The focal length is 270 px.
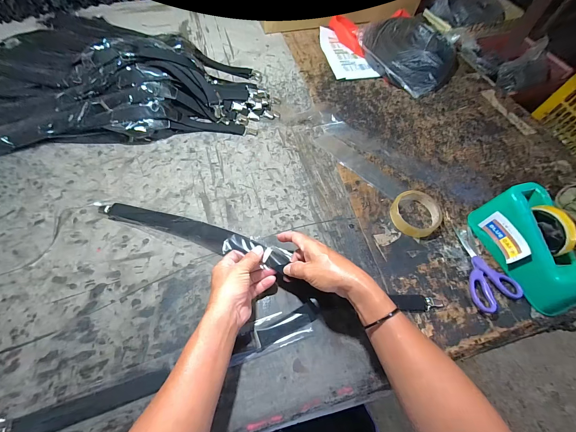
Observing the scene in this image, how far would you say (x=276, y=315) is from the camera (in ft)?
1.43

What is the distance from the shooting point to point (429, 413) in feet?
0.96

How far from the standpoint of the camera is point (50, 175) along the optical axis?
0.55m

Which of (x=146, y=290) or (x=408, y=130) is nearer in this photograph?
(x=146, y=290)

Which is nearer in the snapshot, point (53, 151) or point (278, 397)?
point (278, 397)

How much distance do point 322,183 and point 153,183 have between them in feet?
1.15

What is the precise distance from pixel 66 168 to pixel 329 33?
0.79 meters

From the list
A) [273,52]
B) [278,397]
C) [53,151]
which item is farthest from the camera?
[273,52]

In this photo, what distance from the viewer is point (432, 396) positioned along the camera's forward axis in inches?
11.54

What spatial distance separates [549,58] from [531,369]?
1.14m

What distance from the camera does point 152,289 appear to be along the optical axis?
1.462ft

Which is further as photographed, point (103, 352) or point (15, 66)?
point (15, 66)

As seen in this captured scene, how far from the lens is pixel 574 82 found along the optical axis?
0.68 metres

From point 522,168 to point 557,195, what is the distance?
8.8 cm

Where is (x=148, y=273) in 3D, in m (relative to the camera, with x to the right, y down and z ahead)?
(-0.240, 0.099, 0.459)

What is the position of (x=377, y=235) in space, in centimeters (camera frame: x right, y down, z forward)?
(17.1, 3.8, 51.6)

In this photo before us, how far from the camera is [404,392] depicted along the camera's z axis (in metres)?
0.32

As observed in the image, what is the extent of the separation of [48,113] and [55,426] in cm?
58.8

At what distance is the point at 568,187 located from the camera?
0.54 meters

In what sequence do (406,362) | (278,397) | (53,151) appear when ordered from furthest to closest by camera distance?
(53,151) → (278,397) → (406,362)

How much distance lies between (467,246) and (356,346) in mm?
284

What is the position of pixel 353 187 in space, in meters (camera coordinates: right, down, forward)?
(0.139, -0.061, 0.572)

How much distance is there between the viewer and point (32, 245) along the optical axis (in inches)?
18.54
